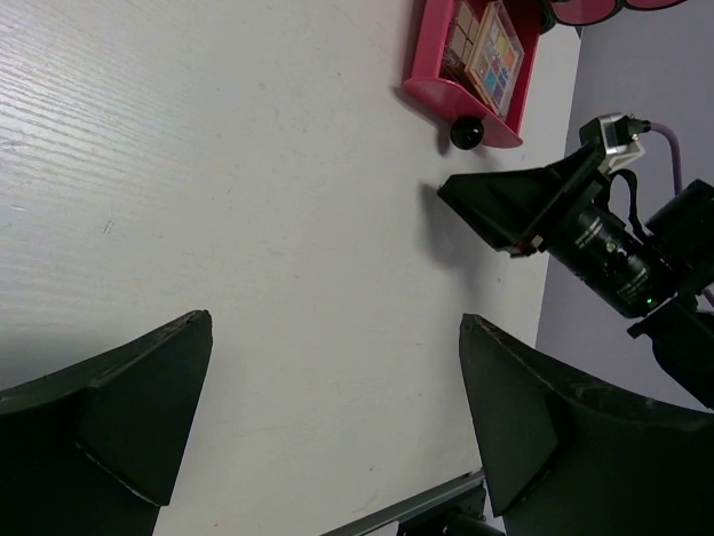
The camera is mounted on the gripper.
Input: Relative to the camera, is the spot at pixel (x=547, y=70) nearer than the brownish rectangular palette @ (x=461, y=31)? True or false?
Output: false
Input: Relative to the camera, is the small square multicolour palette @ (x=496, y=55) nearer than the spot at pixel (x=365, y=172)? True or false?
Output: false
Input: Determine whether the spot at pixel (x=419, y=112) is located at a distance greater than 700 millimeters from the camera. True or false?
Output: false
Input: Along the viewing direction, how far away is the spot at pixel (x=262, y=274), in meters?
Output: 0.281 meters
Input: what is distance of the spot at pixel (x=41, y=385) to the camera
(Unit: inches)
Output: 3.3 inches
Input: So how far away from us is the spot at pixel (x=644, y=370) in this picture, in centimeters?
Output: 65.3 centimeters
